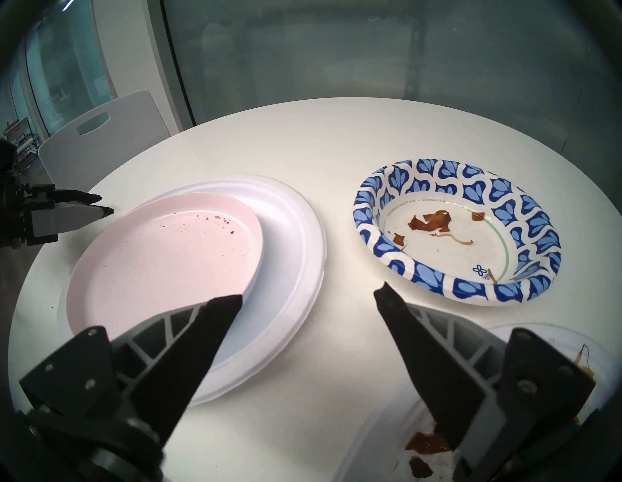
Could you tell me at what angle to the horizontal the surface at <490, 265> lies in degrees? 6
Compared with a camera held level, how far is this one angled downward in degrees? 47
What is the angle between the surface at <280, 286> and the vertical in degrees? 73
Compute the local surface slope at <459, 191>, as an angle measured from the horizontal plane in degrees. 63
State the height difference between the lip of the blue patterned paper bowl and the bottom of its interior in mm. 45
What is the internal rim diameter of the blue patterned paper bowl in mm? 165
